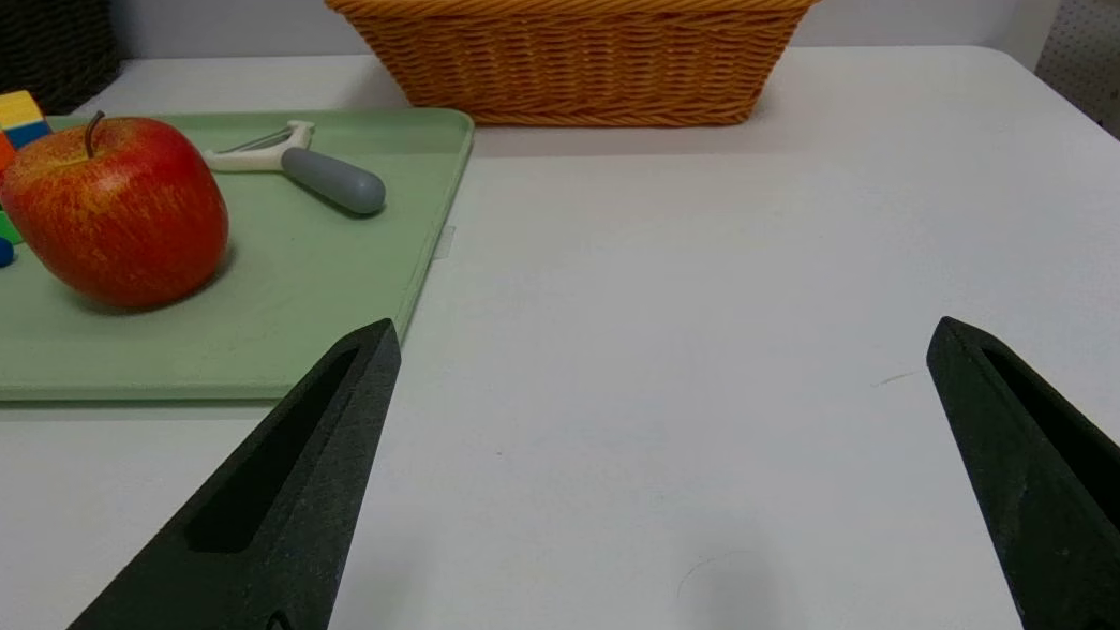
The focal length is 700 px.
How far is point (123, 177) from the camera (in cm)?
27.1
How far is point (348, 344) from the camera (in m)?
0.11
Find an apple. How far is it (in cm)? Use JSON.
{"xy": [113, 210], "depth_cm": 27.0}
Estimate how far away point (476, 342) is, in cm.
29.1
